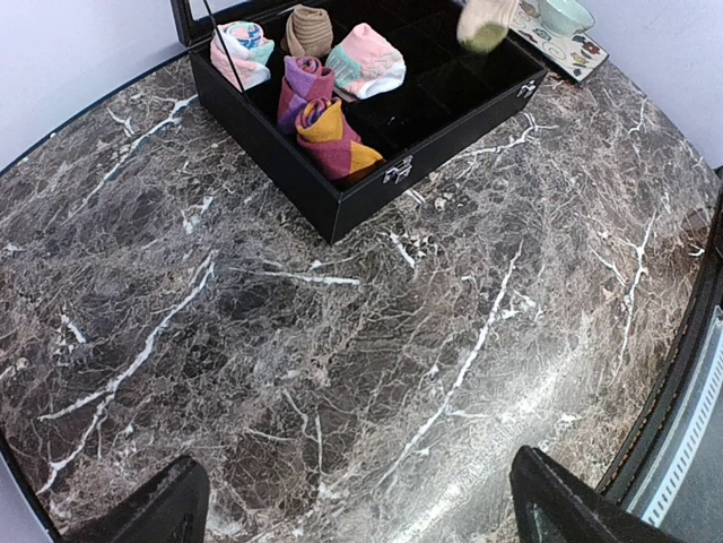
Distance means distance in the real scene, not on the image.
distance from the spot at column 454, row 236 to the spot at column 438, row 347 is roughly 4 inches
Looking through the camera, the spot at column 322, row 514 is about 11 inches away.
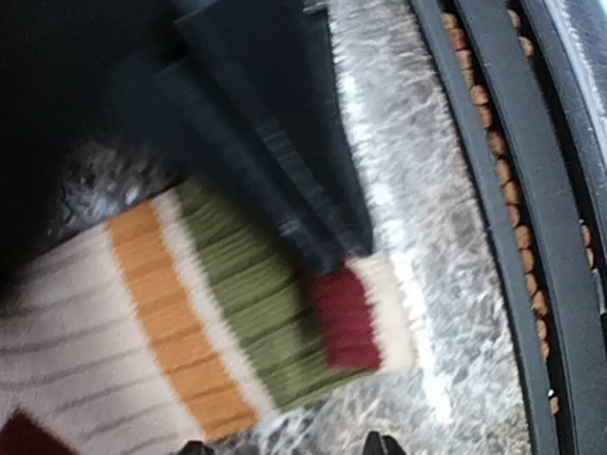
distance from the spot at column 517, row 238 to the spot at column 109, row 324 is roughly 5 inches
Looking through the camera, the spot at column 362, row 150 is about 6 inches away.
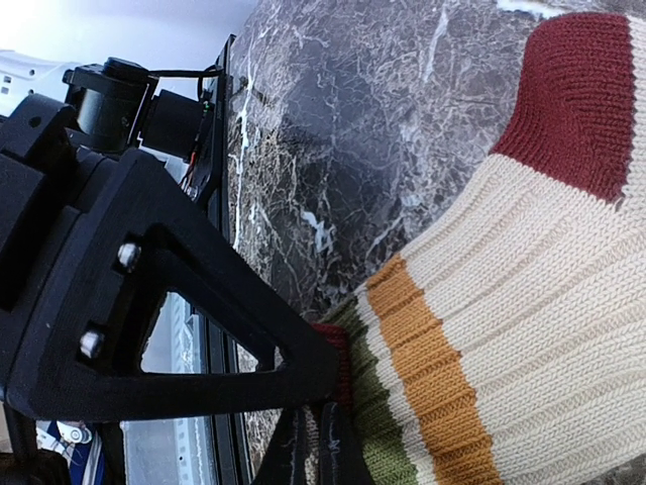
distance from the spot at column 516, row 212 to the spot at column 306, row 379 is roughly 3 inches
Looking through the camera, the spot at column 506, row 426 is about 2 inches away.
